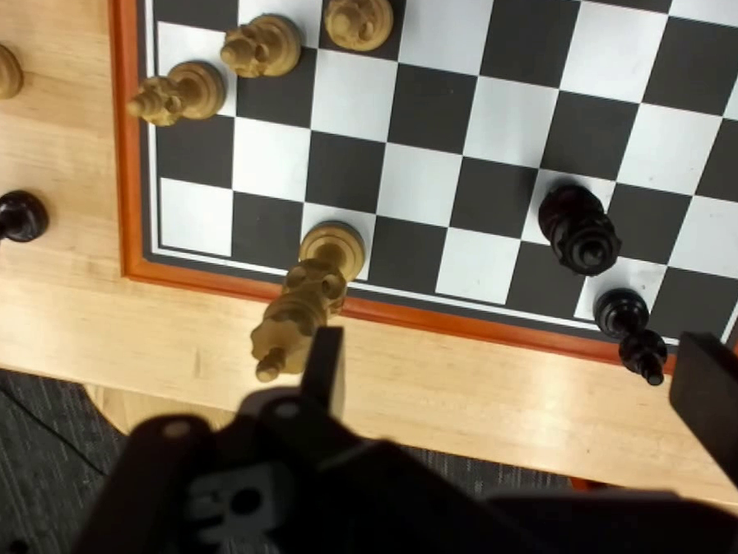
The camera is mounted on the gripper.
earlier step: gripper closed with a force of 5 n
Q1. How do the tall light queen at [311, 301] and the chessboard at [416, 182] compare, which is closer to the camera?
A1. the tall light queen

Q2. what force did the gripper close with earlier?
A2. 5 n

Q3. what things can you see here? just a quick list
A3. board, light and dark game pieces, wooden table, gripper, carpet

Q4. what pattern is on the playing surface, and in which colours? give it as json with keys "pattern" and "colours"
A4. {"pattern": "checkered", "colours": ["black", "white"]}

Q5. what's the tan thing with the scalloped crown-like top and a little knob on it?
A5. a light wooden chess piece

